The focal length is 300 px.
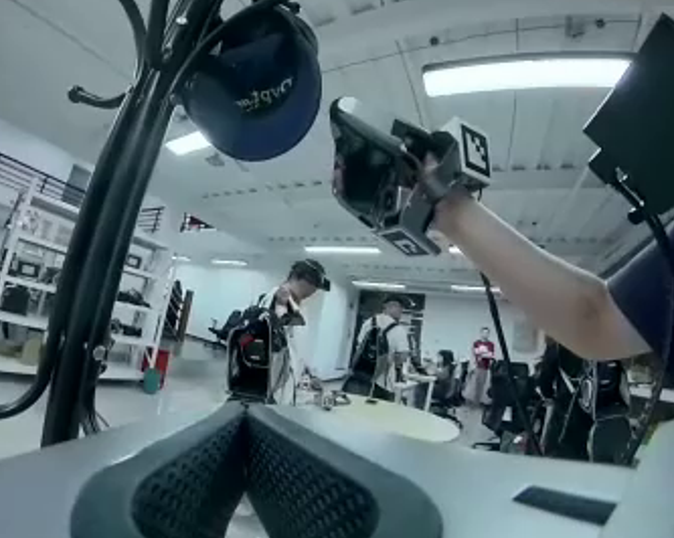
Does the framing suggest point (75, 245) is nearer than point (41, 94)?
Yes

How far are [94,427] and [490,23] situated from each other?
7.501 feet

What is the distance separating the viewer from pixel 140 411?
8.017 feet

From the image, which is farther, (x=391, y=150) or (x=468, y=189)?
(x=468, y=189)

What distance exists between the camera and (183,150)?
2346mm

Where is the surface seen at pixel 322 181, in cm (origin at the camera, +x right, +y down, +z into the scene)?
(-14.2, -104.4, 359.7)

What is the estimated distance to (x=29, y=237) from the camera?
178.7 cm

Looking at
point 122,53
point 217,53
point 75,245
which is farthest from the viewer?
point 122,53

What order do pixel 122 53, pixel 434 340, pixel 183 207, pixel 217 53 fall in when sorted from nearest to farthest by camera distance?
pixel 217 53 < pixel 122 53 < pixel 183 207 < pixel 434 340

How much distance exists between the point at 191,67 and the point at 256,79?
6.8cm

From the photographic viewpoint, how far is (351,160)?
13.12 inches

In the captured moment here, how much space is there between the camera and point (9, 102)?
1741mm

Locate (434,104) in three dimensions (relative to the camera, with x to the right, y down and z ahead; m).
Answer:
(0.786, -1.219, 2.215)

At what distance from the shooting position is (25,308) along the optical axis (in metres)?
1.91

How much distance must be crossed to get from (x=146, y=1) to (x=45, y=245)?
227.4 centimetres

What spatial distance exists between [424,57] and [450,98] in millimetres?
446

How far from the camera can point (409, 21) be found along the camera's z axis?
4.533 feet

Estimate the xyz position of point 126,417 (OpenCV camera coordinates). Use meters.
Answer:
(-1.807, 1.409, 2.172)

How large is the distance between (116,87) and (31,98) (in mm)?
1145

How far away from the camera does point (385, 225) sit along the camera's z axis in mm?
344

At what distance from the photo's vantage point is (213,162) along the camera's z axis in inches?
103.81

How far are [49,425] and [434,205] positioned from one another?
1.402 feet

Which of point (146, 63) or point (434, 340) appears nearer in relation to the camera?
point (146, 63)
